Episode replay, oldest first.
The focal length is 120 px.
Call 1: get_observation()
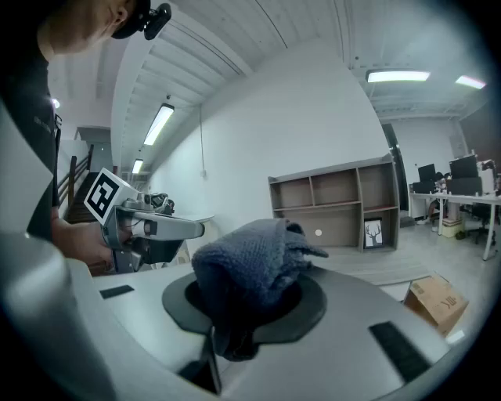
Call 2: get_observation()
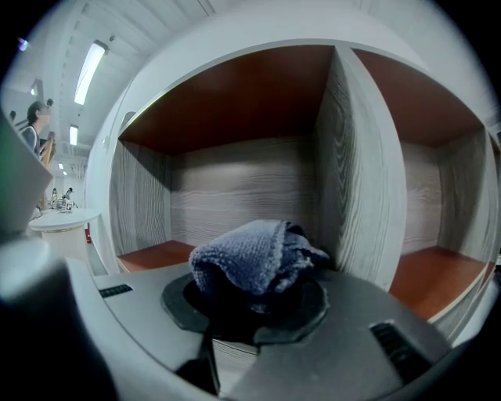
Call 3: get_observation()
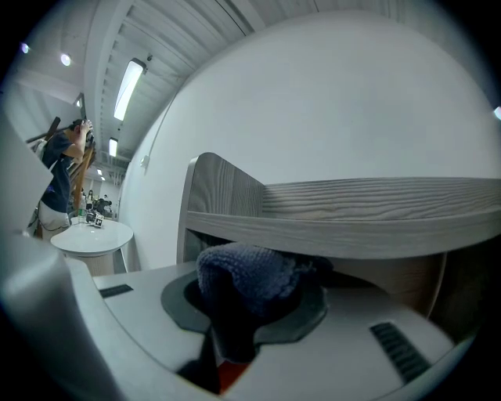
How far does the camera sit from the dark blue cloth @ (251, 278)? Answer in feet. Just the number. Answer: 0.2
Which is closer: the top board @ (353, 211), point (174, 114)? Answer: top board @ (353, 211)
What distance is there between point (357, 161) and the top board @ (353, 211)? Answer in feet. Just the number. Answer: 0.3
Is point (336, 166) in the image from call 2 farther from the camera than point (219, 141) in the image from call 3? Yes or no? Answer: no
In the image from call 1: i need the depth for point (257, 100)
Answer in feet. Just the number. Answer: 3.6
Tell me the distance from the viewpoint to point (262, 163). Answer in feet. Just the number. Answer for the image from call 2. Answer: 0.6
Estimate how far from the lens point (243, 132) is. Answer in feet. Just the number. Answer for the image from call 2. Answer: 0.6
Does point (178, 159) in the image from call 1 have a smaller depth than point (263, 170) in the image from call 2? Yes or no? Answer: no
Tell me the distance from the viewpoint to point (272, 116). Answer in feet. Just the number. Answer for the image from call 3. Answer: 0.8
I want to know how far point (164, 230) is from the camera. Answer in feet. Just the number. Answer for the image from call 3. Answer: 1.3
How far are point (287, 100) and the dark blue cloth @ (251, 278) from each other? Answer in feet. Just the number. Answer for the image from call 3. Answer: 1.1
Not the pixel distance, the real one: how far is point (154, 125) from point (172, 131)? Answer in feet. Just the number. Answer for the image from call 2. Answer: 0.1
